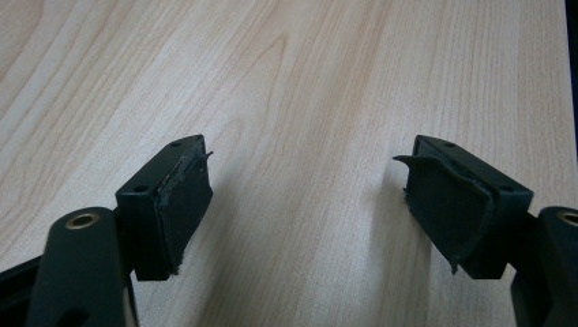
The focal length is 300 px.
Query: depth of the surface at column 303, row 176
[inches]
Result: 5.1 in
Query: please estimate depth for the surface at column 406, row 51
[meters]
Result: 0.152 m
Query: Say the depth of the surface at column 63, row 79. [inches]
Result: 5.5 in
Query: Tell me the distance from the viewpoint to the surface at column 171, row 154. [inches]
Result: 3.4 in
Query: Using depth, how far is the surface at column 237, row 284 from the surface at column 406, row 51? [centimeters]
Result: 13.8 cm
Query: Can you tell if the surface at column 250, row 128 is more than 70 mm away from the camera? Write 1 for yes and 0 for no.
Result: 1
